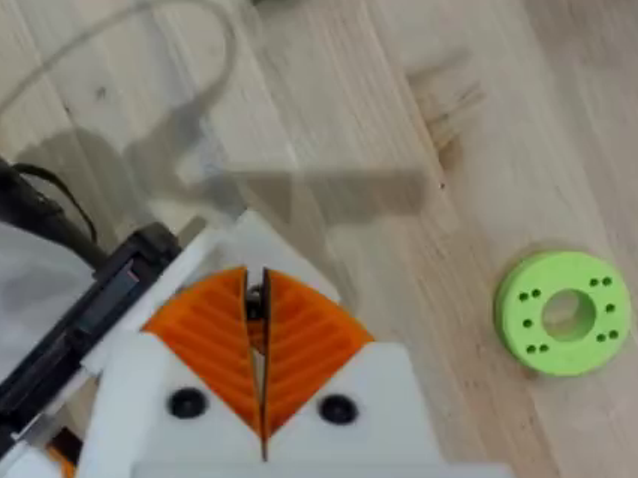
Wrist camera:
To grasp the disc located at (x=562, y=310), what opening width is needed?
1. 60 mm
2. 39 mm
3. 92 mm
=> 3.
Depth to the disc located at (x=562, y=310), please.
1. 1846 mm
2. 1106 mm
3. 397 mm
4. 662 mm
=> 3.
